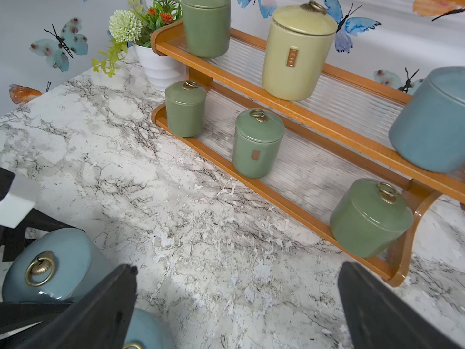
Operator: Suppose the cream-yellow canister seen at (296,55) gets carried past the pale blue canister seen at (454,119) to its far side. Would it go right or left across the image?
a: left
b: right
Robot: b
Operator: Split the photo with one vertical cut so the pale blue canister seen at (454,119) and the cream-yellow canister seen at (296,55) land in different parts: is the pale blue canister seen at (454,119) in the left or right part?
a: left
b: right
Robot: b
